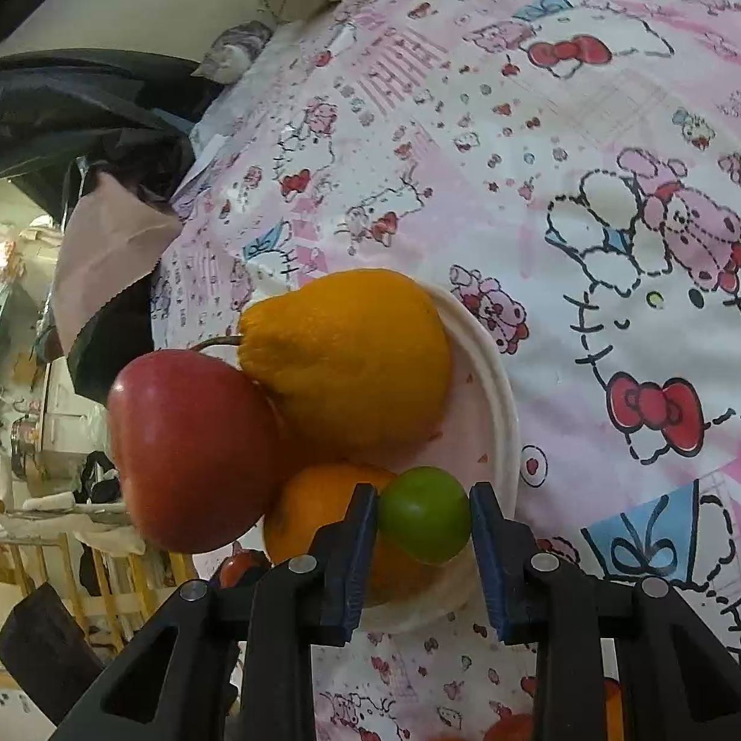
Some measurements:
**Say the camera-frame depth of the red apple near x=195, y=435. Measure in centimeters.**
10.3

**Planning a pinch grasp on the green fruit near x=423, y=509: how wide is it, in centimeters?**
3.2

